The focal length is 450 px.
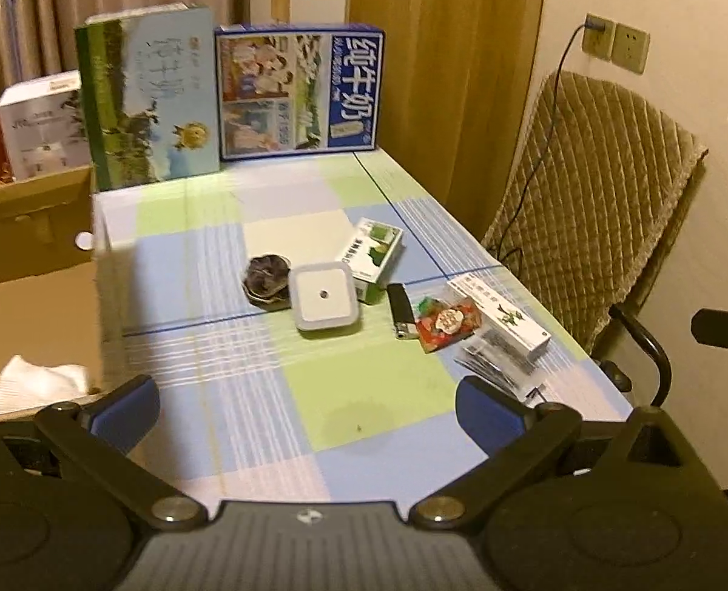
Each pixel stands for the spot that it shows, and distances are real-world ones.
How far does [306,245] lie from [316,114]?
28.8 cm

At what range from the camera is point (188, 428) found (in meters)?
0.347

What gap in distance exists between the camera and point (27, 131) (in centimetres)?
48.9

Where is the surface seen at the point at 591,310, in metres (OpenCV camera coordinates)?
(0.484, 0.036, 0.877)

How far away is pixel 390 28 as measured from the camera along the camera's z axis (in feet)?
2.491

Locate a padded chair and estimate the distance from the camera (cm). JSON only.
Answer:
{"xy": [594, 200], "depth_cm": 83.8}

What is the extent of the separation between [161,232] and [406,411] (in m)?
0.391

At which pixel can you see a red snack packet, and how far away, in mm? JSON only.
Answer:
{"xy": [445, 323], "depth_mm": 453}

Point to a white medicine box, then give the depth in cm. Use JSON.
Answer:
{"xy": [500, 323], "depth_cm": 45.1}

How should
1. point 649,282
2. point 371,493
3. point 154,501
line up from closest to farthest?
point 154,501 < point 371,493 < point 649,282

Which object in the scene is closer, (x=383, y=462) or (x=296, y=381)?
(x=383, y=462)

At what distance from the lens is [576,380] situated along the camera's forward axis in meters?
0.430

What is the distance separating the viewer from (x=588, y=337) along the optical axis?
34.71 inches

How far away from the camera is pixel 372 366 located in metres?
0.427

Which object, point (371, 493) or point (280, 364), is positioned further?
point (280, 364)

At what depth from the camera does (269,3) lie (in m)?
1.066

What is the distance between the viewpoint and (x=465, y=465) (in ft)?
1.148

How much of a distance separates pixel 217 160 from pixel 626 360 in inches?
37.51

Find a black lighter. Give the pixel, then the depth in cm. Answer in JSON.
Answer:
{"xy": [400, 310], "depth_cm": 48.3}

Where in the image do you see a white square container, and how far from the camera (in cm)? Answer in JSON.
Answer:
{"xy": [324, 297], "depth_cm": 44.2}

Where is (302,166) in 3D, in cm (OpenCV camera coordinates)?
(-10.0, -21.3, 72.6)

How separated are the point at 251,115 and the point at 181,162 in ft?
0.458

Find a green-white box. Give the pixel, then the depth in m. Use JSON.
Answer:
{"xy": [370, 253], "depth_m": 0.511}
